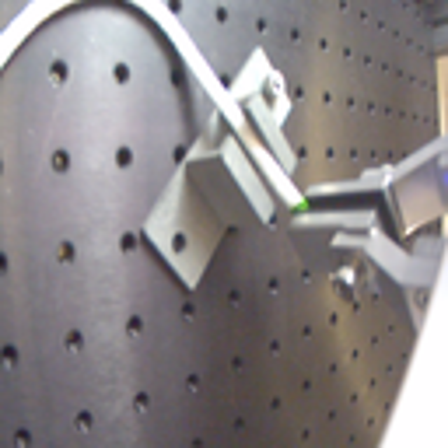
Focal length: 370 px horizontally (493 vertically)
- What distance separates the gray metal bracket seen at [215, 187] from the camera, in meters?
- 0.144 m.
